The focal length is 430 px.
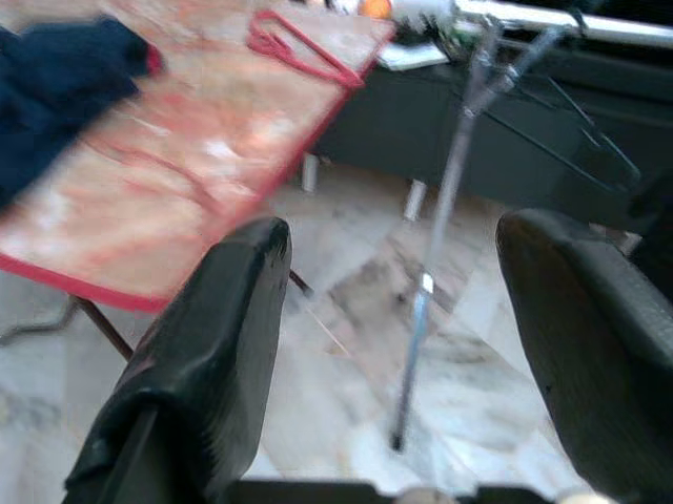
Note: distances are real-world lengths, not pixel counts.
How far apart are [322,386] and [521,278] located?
101.2 centimetres

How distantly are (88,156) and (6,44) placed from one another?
0.436 ft

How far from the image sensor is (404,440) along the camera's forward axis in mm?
963

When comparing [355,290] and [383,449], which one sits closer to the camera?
[383,449]

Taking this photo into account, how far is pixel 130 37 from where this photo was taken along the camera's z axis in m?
0.482

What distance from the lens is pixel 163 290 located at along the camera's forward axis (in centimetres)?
26.2

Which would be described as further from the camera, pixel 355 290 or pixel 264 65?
pixel 355 290

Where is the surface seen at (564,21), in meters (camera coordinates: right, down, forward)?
(0.316, -0.310, 0.581)

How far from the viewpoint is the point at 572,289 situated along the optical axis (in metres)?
0.068

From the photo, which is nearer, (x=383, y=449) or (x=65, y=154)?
(x=65, y=154)

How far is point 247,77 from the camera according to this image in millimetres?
548

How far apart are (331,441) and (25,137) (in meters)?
0.832

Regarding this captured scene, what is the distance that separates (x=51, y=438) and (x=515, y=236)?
107.9 cm

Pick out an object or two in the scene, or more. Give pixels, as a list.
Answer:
- clothes rail [546, 18]

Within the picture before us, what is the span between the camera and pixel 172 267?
277mm

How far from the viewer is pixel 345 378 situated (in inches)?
41.87

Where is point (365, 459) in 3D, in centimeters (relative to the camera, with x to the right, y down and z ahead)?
(6.5, 47.0, 92.1)

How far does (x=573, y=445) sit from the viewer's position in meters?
0.071
